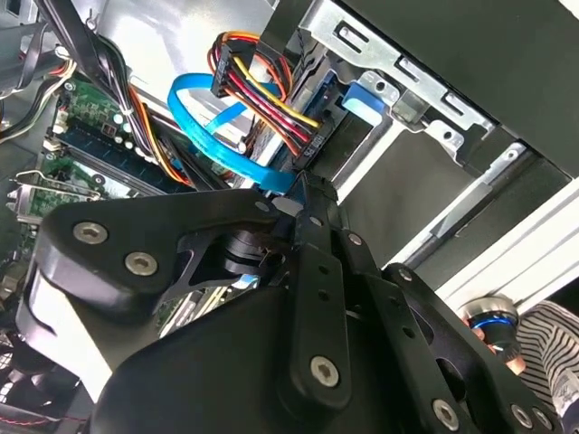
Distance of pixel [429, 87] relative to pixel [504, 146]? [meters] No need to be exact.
0.04 meters

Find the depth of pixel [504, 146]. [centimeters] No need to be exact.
14 centimeters

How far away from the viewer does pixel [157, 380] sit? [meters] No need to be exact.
0.06 meters

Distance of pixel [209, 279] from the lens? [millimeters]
108 millimeters

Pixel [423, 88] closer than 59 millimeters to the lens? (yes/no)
No

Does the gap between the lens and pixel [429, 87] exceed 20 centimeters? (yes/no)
No

